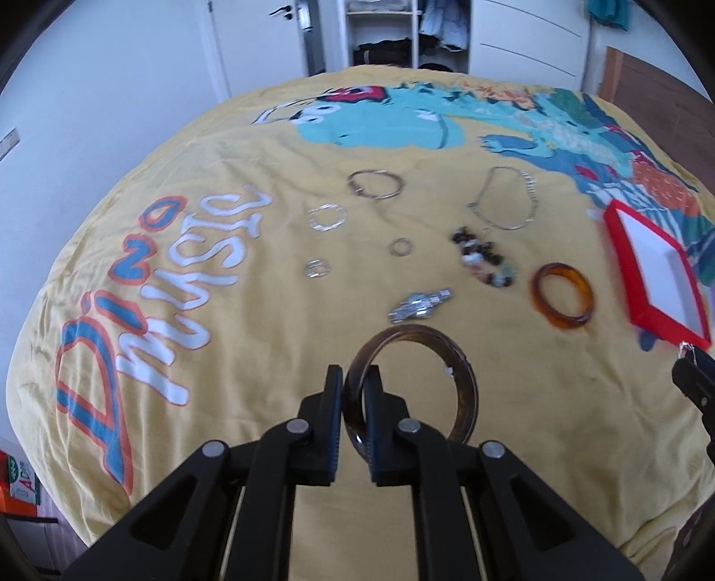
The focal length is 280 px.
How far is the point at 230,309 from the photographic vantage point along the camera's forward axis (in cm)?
22.2

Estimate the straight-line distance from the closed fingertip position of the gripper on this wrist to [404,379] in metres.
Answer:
0.067

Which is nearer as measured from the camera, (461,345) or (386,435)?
(386,435)

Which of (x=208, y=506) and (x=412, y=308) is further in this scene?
(x=412, y=308)

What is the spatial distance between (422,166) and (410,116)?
0.761ft

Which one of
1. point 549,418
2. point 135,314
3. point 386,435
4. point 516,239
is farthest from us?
point 516,239

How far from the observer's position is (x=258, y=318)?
0.711ft

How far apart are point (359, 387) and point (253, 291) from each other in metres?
0.163

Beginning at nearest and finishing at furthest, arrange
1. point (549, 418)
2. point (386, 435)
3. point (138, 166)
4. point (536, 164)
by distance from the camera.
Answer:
point (386, 435), point (549, 418), point (536, 164), point (138, 166)

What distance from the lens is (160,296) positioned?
0.230m

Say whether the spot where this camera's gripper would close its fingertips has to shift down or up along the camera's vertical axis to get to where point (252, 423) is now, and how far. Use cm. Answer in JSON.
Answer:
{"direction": "down", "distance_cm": 4.9}

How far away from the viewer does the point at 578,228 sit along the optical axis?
0.863 ft

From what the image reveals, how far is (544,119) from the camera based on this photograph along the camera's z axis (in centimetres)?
51.0

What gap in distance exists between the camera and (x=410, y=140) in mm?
391

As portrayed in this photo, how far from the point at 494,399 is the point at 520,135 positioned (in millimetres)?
546

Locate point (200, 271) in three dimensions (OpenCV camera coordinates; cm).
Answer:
(-15.7, -3.0, 24.9)

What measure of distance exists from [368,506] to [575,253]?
1.085 ft

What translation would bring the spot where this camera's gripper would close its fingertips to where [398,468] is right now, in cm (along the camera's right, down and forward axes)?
(1.2, 0.9, -6.9)

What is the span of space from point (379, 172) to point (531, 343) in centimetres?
27.6

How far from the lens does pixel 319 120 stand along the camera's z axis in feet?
1.533

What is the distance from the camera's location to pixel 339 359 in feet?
0.638

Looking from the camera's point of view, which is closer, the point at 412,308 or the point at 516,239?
the point at 412,308

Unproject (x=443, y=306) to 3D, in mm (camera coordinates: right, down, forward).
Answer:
(74, 4, 217)

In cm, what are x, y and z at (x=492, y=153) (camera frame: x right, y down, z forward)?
(22.7, -24.2, 36.3)

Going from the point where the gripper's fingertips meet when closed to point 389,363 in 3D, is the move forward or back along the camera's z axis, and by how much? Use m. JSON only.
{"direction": "forward", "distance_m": 0.061}

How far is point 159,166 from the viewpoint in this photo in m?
0.463

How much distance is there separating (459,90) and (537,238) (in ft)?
2.300
